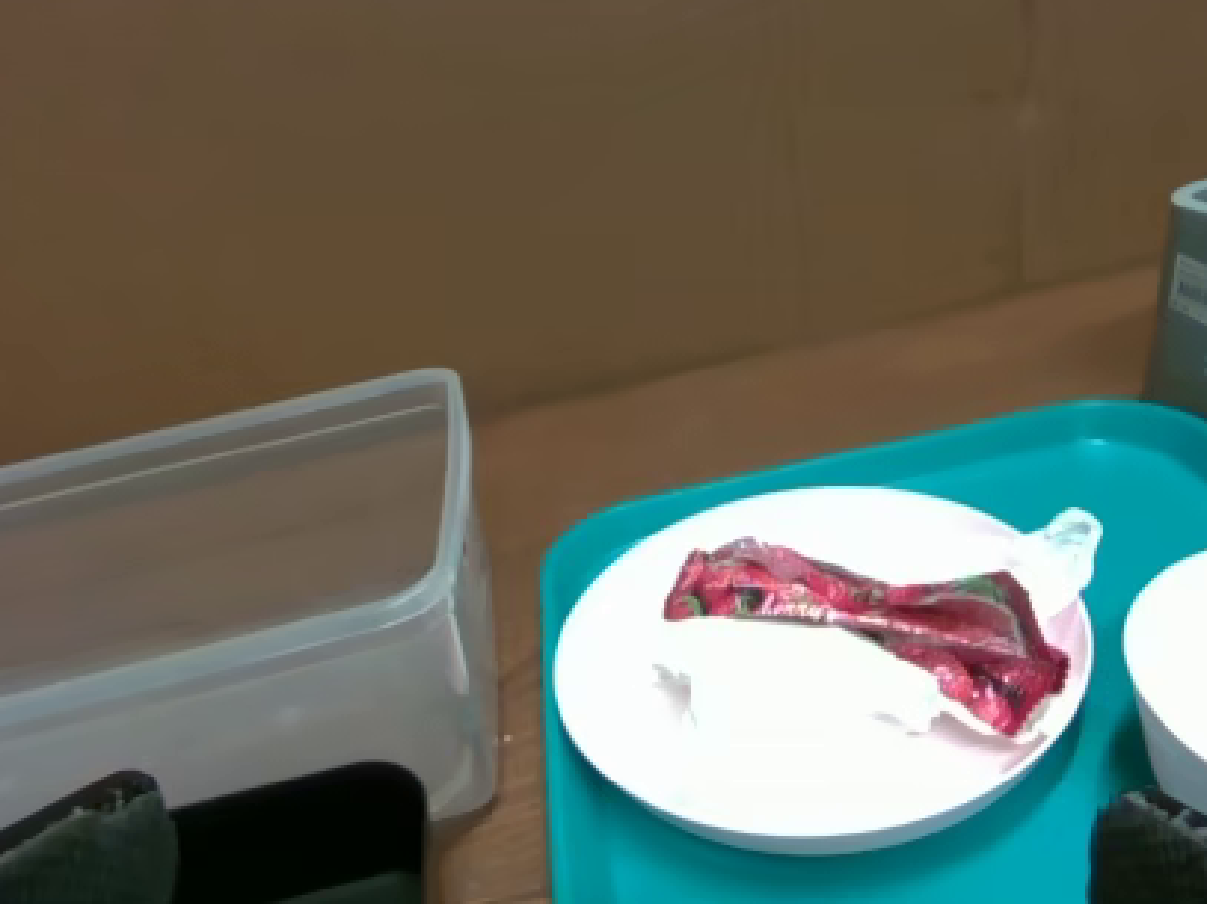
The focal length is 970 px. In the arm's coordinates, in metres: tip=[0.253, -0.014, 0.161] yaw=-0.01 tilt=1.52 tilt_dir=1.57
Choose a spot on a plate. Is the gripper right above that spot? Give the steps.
Plate: pixel (861, 789)
Spot straight below the gripper: below the image
Error right in the image ≈ 0.043 m
Error up in the image ≈ 0.148 m
Image right, in the arm's axes = (cos(yaw), sin(yaw)) = (cos(-0.01), sin(-0.01)) = (1.000, -0.010)
Image up, in the arm's axes = (-sin(yaw), cos(yaw)) = (0.010, 1.000)
Move = error right * image right + error up * image up = 0.043 * (1.000, -0.010) + 0.148 * (0.010, 1.000) = (0.044, 0.148) m
Goal = tip + move = (0.253, -0.014) + (0.044, 0.148) = (0.297, 0.134) m
Length of the move = sqrt(0.044^2 + 0.148^2) = 0.154 m
Lined up (within 0.02 m)? 0.154 >= 0.02, so no
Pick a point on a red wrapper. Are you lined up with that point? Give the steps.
Red wrapper: pixel (953, 626)
Spot straight below the gripper: below the image
Error right in the image ≈ 0.079 m
Error up in the image ≈ 0.179 m
Image right, in the arm's axes = (cos(yaw), sin(yaw)) = (cos(-0.01), sin(-0.01)) = (1.000, -0.010)
Image up, in the arm's axes = (-sin(yaw), cos(yaw)) = (0.010, 1.000)
Move = error right * image right + error up * image up = 0.079 * (1.000, -0.010) + 0.179 * (0.010, 1.000) = (0.081, 0.178) m
Goal = tip + move = (0.253, -0.014) + (0.081, 0.178) = (0.334, 0.164) m
Length of the move = sqrt(0.081^2 + 0.178^2) = 0.196 m
Lined up (within 0.02 m)? 0.196 >= 0.02, so no
